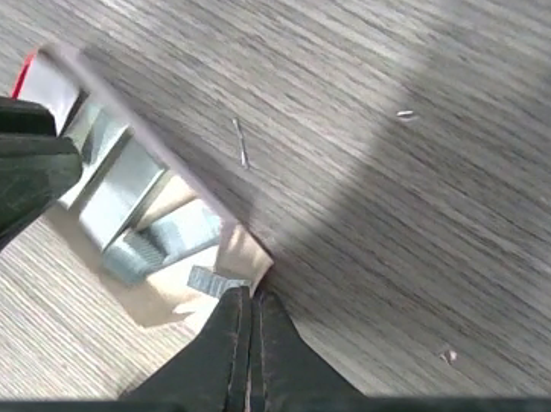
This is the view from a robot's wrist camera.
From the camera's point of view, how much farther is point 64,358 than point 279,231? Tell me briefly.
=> Roughly 5.0 cm farther from the camera.
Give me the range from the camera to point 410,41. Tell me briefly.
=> 12.2 cm, roughly.
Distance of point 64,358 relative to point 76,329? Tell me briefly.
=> I get 1.4 cm.
